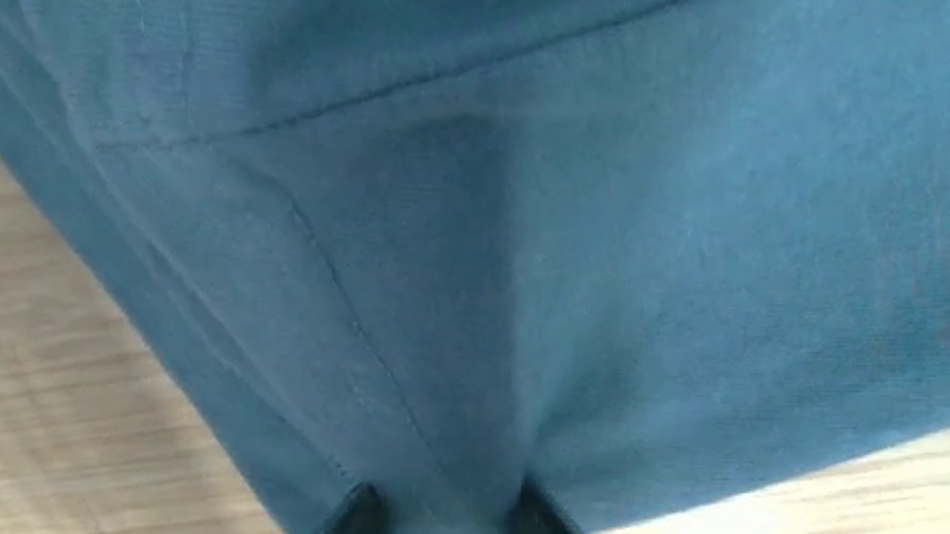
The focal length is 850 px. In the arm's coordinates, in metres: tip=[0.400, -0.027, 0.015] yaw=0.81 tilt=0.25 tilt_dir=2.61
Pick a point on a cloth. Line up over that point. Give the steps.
Cloth: pixel (648, 196)
Where the gripper would land: (452, 498)
Offset right in the picture ~ 0.026 m
Offset up in the picture ~ 0.059 m
Picture right, in the arm's axes = (cos(yaw), sin(yaw)) = (cos(0.81), sin(0.81)) = (0.689, 0.724)
Picture up, in the arm's axes = (-sin(yaw), cos(yaw)) = (-0.724, 0.689)
Move = offset right * picture right + offset up * picture up = 0.026 * (0.689, 0.724) + 0.059 * (-0.724, 0.689) = (-0.025, 0.059) m
New position = tip + move = (0.400, -0.027) + (-0.025, 0.059) = (0.375, 0.032) m
Distance to move = sqrt((-0.025)**2 + 0.059**2) = 0.064 m
Already lined up (within 0.02 m)? 0.064 >= 0.02, so no
